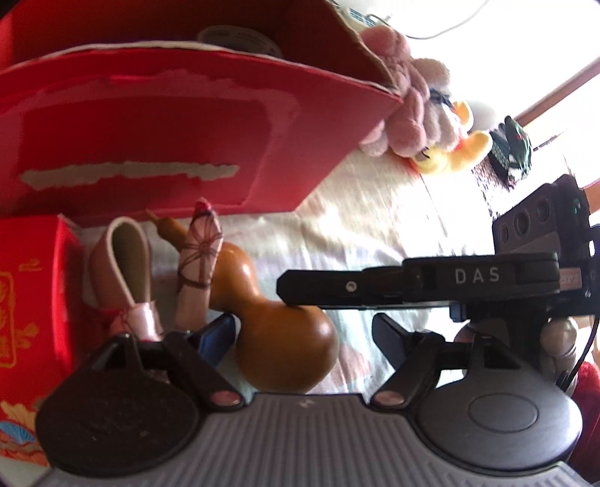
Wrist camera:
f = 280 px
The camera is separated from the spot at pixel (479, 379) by 61 millimeters.
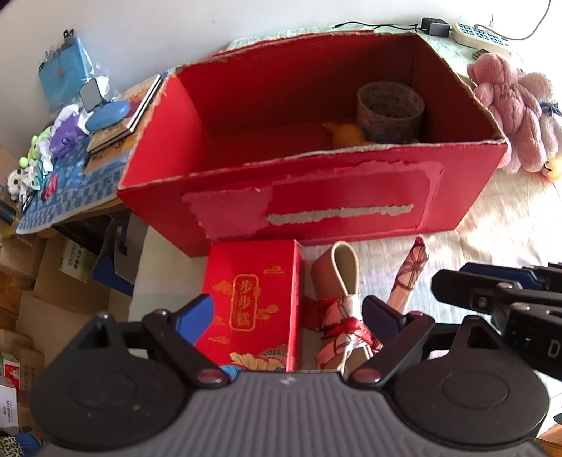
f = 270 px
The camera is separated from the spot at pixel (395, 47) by 224 millimeters.
